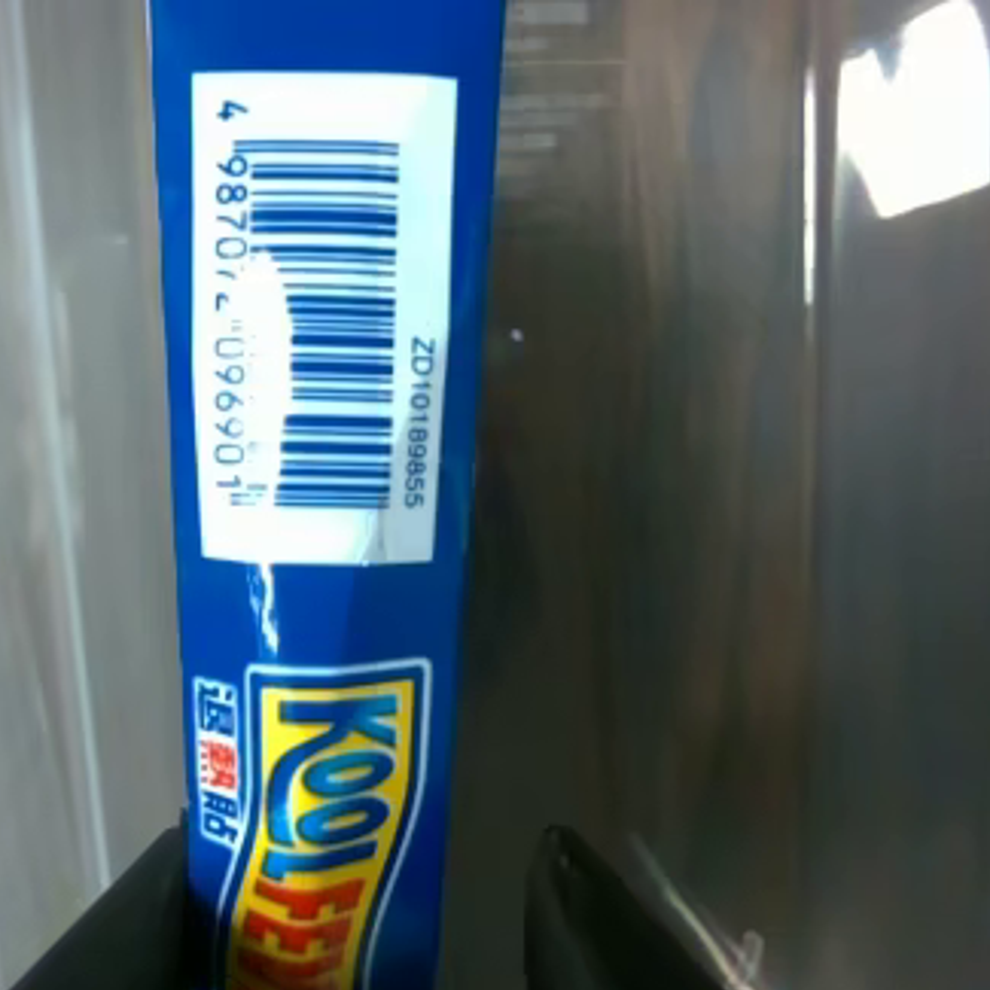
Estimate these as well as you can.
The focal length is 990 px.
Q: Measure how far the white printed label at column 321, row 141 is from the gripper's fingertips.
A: Around 6.8 centimetres, I'd say.
